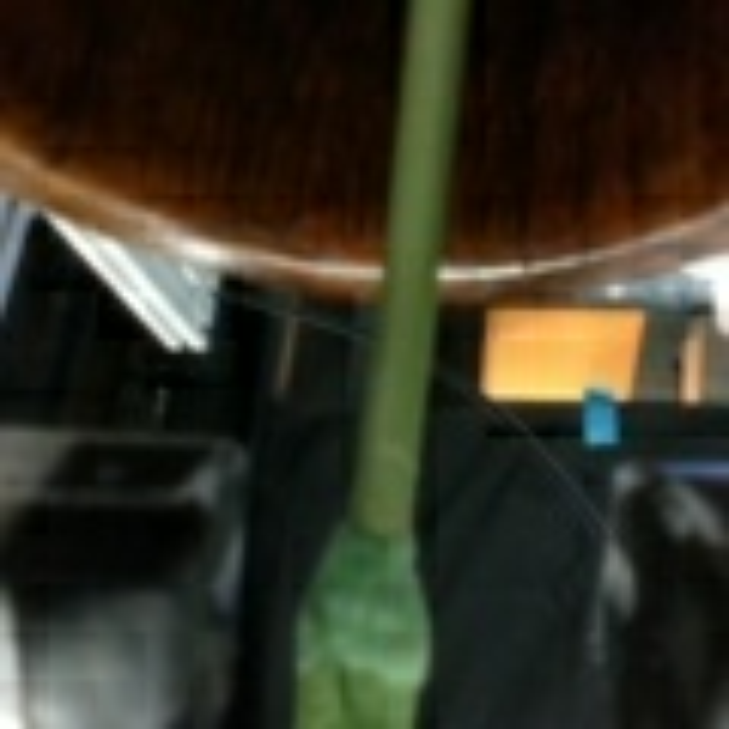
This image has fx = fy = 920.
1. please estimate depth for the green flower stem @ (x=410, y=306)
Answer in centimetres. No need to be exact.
Around 7cm.
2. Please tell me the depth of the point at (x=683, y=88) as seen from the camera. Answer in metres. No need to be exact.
0.08m.
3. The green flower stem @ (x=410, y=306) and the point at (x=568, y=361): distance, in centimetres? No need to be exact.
My estimate is 227cm.
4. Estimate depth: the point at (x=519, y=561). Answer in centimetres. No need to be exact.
The point at (x=519, y=561) sits about 112cm away.
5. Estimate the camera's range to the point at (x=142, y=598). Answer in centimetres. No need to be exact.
The point at (x=142, y=598) sits about 106cm away.
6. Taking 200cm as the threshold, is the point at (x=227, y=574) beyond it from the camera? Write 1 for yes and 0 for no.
0
